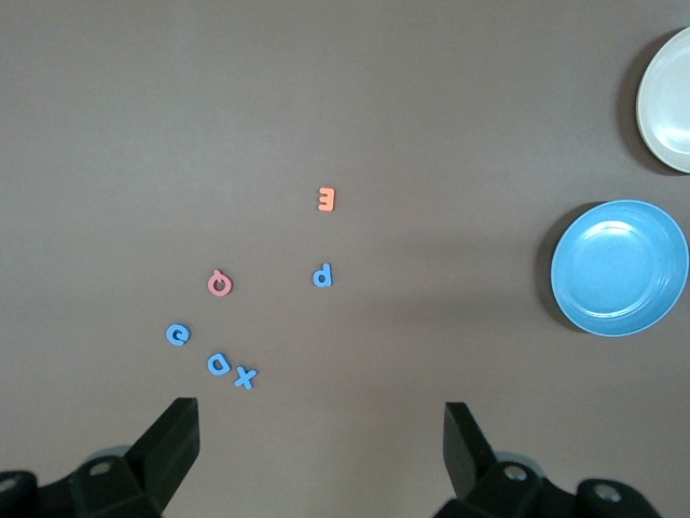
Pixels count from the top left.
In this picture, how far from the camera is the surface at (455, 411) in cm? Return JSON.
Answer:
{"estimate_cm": 14.1}
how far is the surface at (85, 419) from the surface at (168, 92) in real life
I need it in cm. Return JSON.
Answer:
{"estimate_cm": 51.0}
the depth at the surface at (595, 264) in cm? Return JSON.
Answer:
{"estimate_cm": 61.3}
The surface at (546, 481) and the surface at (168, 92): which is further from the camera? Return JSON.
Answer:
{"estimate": "surface at (168, 92)"}
